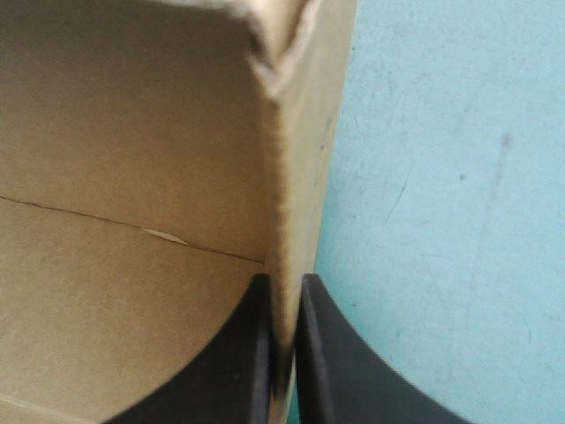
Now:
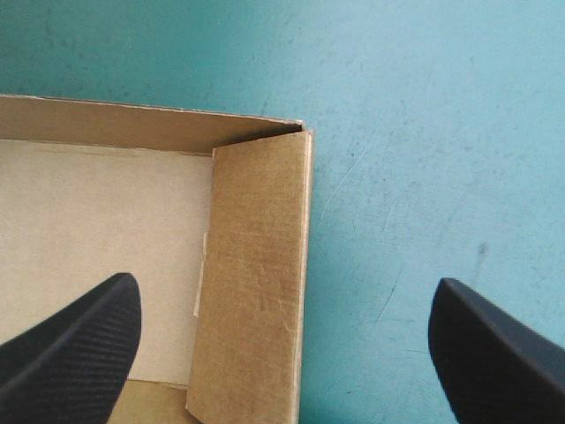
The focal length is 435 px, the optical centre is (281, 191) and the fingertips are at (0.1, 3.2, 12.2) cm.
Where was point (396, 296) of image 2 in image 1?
[407, 195]
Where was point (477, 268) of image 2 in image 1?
[500, 160]
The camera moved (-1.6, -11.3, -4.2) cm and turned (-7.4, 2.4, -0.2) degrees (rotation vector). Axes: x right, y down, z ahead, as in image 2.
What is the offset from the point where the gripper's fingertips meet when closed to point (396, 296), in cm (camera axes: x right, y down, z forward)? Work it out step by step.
In image 1: (407, 195)
Lens distortion: small
With the camera's turn undone = (407, 195) rotated by (7.4, -2.4, 0.2) degrees = (388, 139)
Shift in y = 139 - 296 = -157 px
Pixels from centre = 139 - 191 = -52 px
Depth = (focal length * move down - pixels from centre * move ahead) / shift = (435 * (-11.3) - (-52) * (-4.2)) / (-157) = (-4915.5 - 218.4) / (-157) = -5133.9 / (-157) = 32.7 cm
Right of the camera = (x - centre x) * depth / focal length = (396 - 281) * 32.7 / 435 = 8.6 cm
Down from the camera = (y - centre y) * depth / focal length = (296 - 191) * 32.7 / 435 = 7.9 cm
From the fingertips = (right, down, depth) - fingertips = (8.6, 7.9, 32.7) - (0.1, 3.2, 12.2) = (8.5, 4.7, 20.5) cm
Between the fingers? no
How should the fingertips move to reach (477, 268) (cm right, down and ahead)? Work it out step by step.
In image 1: (500, 160)
Lens distortion: small
With the camera's turn undone = (500, 160) rotated by (7.4, -2.4, 0.2) degrees = (481, 105)
Shift in y = 105 - 268 = -163 px
Pixels from centre = 105 - 191 = -86 px
Depth = (focal length * move down - pixels from centre * move ahead) / shift = (435 * (-11.3) - (-86) * (-4.2)) / (-163) = (-4915.5 - 361.2) / (-163) = -5276.7 / (-163) = 32.4 cm
Right of the camera: about 14.4 cm
Down from the camera: about 5.6 cm
From the fingertips = (right, down, depth) - fingertips = (14.4, 5.6, 32.4) - (0.1, 3.2, 12.2) = (14.3, 2.4, 20.2) cm
Between the fingers? no
